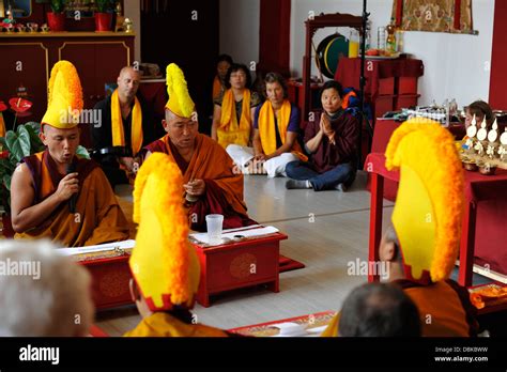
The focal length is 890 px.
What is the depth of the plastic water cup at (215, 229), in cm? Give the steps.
Edges: (214, 214), (214, 245)
Actual span ≈ 18.4 cm
Span in pixels = 245 - 214 = 31 px
Distance from the camera = focal length · actual span / span in pixels = 890 · 18.4 / 31 = 528.3 cm
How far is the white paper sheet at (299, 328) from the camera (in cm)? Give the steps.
Edges: (272, 326), (326, 326)
Actual span ≈ 20.1 cm
Span in pixels = 326 - 272 = 54 px
Distance from the camera = focal length · actual span / span in pixels = 890 · 20.1 / 54 = 331.3 cm
